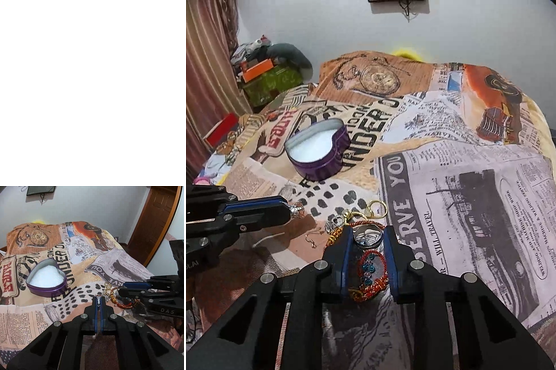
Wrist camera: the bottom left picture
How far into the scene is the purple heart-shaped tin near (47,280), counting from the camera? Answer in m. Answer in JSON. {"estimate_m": 0.186}
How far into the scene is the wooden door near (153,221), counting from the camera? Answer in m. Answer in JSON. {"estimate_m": 1.223}
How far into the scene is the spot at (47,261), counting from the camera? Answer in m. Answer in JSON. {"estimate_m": 0.215}
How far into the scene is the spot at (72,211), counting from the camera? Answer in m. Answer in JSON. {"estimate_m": 1.026}
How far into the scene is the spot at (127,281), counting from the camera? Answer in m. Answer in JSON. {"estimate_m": 0.172}
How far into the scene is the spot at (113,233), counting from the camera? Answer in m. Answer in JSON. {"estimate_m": 1.706}
